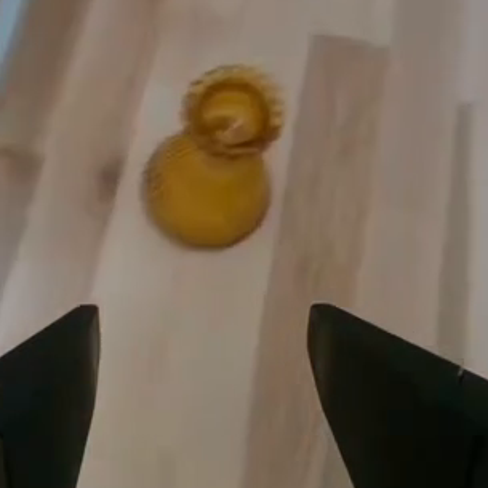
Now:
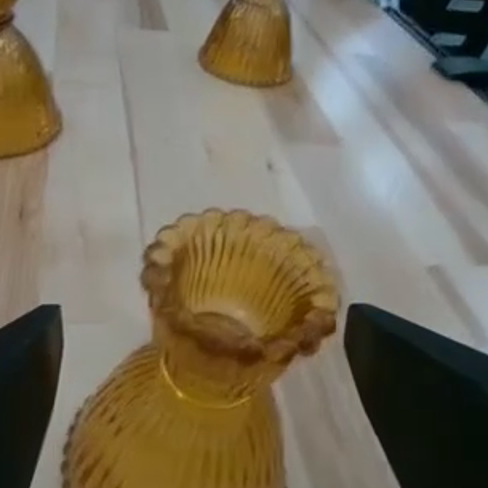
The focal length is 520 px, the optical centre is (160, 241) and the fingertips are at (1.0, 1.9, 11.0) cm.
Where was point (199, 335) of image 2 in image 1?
[209, 134]
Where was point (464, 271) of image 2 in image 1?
out of view
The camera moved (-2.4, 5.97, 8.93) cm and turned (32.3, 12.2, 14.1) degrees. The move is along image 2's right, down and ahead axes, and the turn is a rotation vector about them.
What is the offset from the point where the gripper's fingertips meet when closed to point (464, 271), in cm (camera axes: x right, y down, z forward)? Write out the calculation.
In image 1: out of view, so can't triangulate
Depth ~ 25.3 cm
Right of the camera = (x - centre x) * depth / focal length = (464 - 160) * 25.3 / 520 = 14.8 cm
Down from the camera = (y - centre y) * depth / focal length = (271 - 241) * 25.3 / 520 = 1.5 cm
Offset = (right, down, depth) - fingertips = (14.8, 1.5, 25.3) - (1.0, 1.9, 11.0) = (13.8, -0.4, 14.3) cm
Would the fingertips close on that exact spot? no
